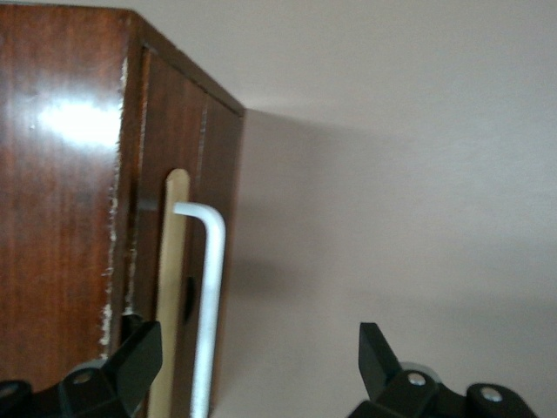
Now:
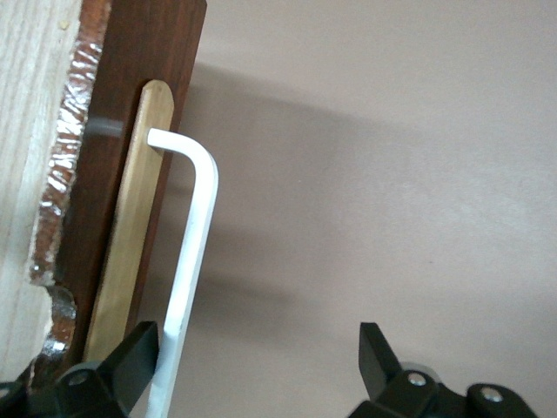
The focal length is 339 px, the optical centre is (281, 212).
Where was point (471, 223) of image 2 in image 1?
[533, 235]
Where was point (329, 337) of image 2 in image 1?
[416, 334]
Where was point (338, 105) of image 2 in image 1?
[412, 145]
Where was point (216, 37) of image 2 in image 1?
[301, 94]
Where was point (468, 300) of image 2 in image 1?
[533, 298]
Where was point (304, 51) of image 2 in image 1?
[379, 100]
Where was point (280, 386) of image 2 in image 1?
hidden
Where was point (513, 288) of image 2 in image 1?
out of view
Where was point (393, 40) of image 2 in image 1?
[457, 83]
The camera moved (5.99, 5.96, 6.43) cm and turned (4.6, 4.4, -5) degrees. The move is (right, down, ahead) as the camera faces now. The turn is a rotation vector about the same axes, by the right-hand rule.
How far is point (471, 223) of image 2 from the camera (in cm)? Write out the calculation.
Match in image 1: (533, 235)
Lens distortion: small
With the camera's turn undone = (533, 235) rotated by (-4.6, -4.4, 5) degrees = (493, 281)
Shift in y = 281 − 223 = 58 px
Pixels from centre = 281 − 212 = 69 px
Depth = (focal length × move down − pixels from centre × move ahead) ÷ shift = (339 × 5.96 − 69 × 6.43) ÷ 58 = (2020.44 − 443.67) ÷ 58 = 1576.77 ÷ 58 = 27.2 cm
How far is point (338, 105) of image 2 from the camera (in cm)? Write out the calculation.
Match in image 1: (412, 145)
Lens distortion: small
With the camera's turn undone = (412, 145) rotated by (-4.6, -4.4, 5) degrees = (386, 184)
Shift in y = 184 − 105 = 79 px
Pixels from centre = 184 − 212 = -28 px
Depth = (focal length × move down − pixels from centre × move ahead) ÷ shift = (339 × 5.96 − (-28) × 6.43) ÷ 79 = (2020.44 − (-180.04)) ÷ 79 = 2200.48 ÷ 79 = 27.9 cm
